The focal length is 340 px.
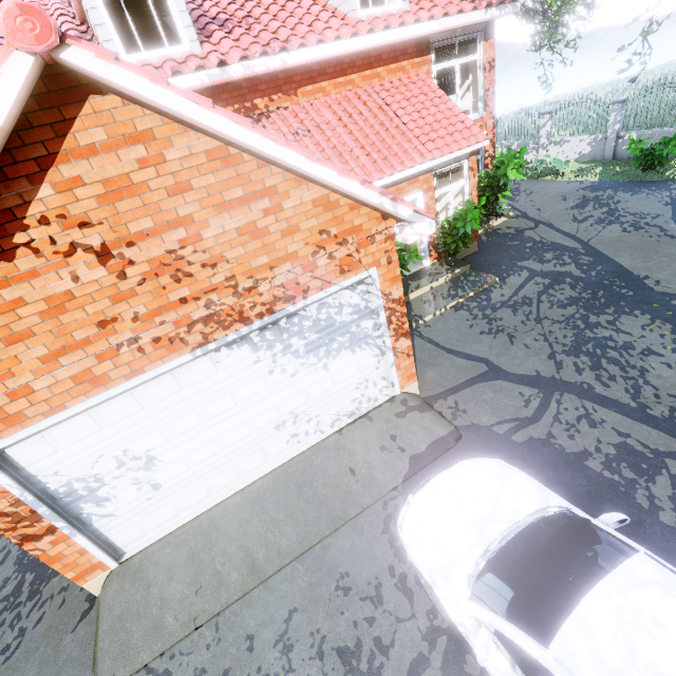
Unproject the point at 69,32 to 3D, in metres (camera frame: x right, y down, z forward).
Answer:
(-6.25, -7.11, 7.86)

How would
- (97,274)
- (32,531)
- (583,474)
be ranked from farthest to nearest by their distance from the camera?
(583,474), (32,531), (97,274)

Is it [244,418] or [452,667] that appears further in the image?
[244,418]

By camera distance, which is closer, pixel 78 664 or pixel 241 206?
pixel 241 206

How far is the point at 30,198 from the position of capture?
2.99 metres

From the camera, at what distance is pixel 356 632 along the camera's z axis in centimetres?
385

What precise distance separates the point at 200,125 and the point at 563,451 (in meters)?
6.22

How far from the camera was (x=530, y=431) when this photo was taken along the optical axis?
5398mm

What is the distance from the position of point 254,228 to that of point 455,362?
504 cm

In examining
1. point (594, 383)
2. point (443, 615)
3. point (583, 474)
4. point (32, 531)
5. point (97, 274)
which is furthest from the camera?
point (594, 383)

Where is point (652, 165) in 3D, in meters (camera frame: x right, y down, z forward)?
(11.80, -6.49, 12.70)

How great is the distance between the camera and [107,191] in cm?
322

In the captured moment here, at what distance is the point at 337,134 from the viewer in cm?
890

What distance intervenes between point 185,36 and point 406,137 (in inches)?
222

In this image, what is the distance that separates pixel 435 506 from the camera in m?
3.95

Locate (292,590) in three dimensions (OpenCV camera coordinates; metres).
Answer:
(-0.59, 3.26, 4.36)

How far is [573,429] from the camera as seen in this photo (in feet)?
17.2

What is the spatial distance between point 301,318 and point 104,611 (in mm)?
4768

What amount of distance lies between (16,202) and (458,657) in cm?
606

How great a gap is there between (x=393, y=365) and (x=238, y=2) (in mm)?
11001

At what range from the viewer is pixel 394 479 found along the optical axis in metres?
5.26

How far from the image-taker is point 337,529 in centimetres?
486
